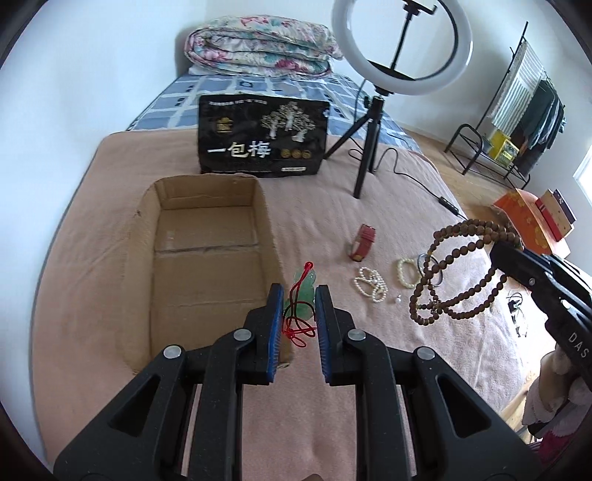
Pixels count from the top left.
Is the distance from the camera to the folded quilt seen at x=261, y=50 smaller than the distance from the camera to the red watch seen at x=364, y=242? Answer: No.
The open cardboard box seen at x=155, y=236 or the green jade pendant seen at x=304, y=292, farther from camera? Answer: open cardboard box
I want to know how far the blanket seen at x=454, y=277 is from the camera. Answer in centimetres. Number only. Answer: 37.7
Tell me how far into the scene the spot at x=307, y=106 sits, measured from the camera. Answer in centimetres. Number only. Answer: 36.1
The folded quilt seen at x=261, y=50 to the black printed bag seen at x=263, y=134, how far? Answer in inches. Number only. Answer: 31.1
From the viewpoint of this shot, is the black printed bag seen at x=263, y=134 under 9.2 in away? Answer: No.
